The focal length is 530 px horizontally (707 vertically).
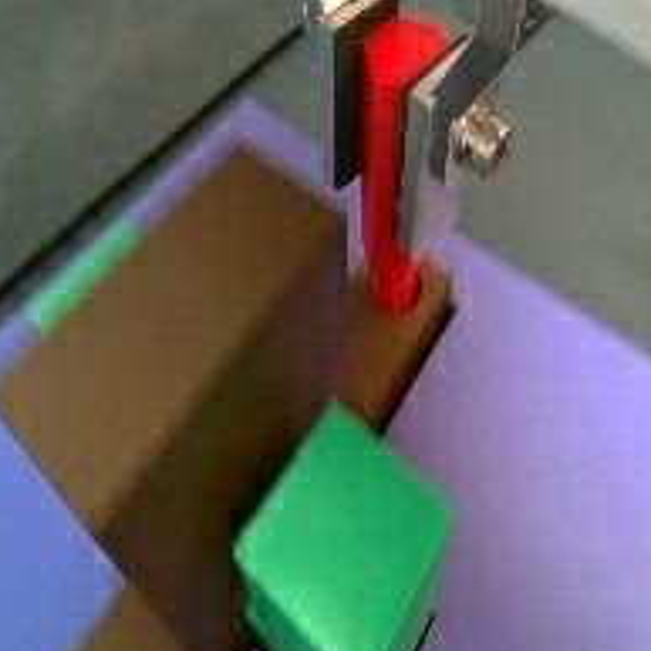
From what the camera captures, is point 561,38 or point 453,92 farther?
point 561,38

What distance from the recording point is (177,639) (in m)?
0.106

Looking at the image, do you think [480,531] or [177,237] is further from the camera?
[480,531]

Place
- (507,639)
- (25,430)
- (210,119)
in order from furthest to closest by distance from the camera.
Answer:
(210,119) → (507,639) → (25,430)

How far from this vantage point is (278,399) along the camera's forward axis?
0.343ft

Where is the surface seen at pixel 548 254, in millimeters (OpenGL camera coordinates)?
(117, 28, -271)

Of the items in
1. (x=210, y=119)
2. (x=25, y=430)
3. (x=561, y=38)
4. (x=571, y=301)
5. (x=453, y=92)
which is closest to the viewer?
(x=25, y=430)

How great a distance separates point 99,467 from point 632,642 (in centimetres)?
13.5

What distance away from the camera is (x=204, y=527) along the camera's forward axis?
99mm

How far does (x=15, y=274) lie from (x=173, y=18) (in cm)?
14.7

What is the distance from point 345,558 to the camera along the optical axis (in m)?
0.096

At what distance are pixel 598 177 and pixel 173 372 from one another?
0.943 feet

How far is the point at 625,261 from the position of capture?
0.266 meters

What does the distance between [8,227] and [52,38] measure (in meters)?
0.082

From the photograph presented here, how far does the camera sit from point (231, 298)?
0.093 metres

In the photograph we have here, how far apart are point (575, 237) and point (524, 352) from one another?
124mm

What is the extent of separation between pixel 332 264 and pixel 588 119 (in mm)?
287

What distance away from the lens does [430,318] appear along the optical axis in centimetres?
17.8

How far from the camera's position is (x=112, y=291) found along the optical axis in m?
0.095

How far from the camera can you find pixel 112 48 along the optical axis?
1.005ft

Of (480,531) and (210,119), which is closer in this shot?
(480,531)

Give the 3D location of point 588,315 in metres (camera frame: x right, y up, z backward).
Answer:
(0.129, 0.004, -0.251)

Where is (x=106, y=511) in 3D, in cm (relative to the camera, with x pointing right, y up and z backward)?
(-3.1, -1.9, -7.6)
